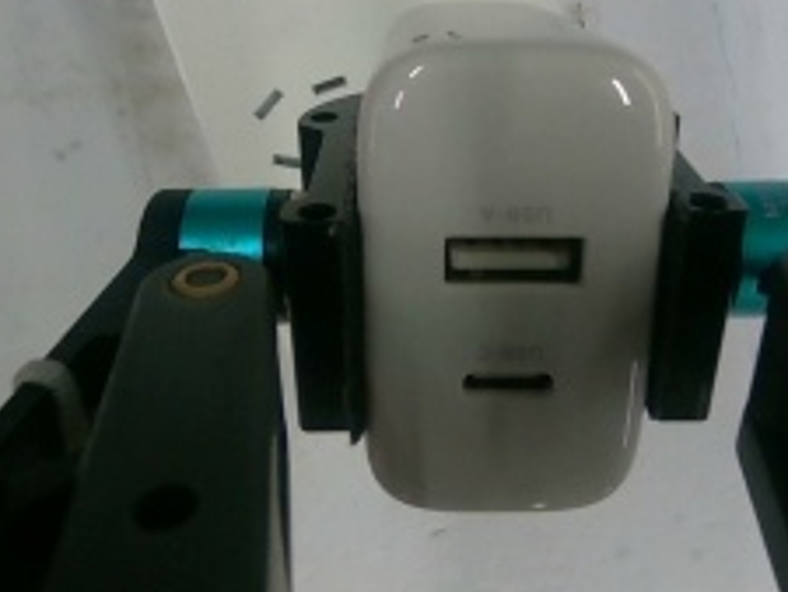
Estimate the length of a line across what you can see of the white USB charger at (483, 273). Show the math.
Actual size ~ 3.3 cm
Edge pixels: (365, 273), (653, 273)
Apparent size = 653 - 365 = 288 px
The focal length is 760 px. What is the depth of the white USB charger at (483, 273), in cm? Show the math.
Distance = focal length * actual size / apparent size = 760 * 3.3 / 288 = 8.7 cm
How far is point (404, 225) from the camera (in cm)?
8.7
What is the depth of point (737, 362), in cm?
21.4
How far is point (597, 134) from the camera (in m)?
0.084
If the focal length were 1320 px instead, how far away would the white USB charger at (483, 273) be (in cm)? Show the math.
Distance = focal length * actual size / apparent size = 1320 * 3.3 / 288 = 15.1 cm
